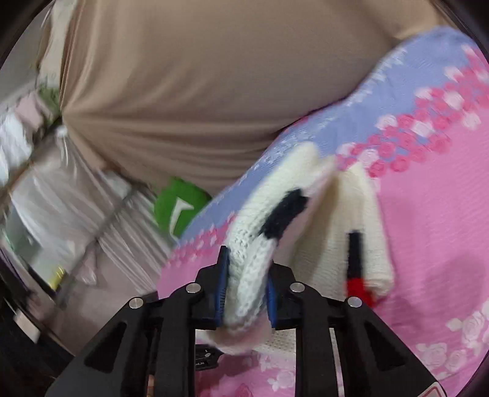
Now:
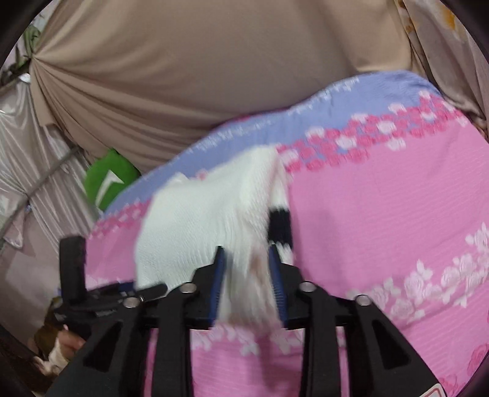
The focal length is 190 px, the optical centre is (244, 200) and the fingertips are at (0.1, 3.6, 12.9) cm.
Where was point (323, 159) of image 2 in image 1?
[406, 155]
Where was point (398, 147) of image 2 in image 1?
[474, 124]
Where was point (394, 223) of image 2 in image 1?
out of view
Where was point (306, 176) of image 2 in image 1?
[393, 180]
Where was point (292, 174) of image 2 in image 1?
[378, 179]
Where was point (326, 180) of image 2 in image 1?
[417, 182]
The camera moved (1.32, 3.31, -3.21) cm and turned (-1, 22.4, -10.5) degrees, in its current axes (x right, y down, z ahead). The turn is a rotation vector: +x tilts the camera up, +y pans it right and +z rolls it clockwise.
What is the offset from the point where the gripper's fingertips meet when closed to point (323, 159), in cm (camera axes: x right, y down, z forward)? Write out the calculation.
In image 1: (406, 155)
Lens distortion: significant, but it mostly cancels in the depth
With the camera's turn undone = (406, 155) rotated by (1, -22.4, 10.5) degrees = (311, 179)
Shift in y = 179 - 159 = 20 px
Pixels from centre = 179 - 200 = -21 px
Depth = (focal length * move down - pixels from centre * move ahead) / shift = (190 * 3.31 - (-21) * (-3.21)) / 20 = (628.9 - 67.41) / 20 = 561.49 / 20 = 28.1 cm
Right of the camera ~ 12.7 cm
Down from the camera ~ -6.5 cm
From the fingertips = (right, down, depth) - fingertips = (12.7, -6.5, 28.1) - (0.1, 3.6, 12.9) = (12.6, -10.1, 15.2) cm
Would closing now pinch that exact spot? no
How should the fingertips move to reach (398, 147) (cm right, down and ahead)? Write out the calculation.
In image 1: (474, 124)
Lens distortion: too large to triangulate
Estimated depth ~ 20.6 cm
Right of the camera ~ 23.2 cm
Down from the camera ~ -7.9 cm
From the fingertips = (right, down, depth) - fingertips = (23.2, -7.9, 20.6) - (0.1, 3.6, 12.9) = (23.1, -11.5, 7.7) cm
Would closing now pinch that exact spot? no
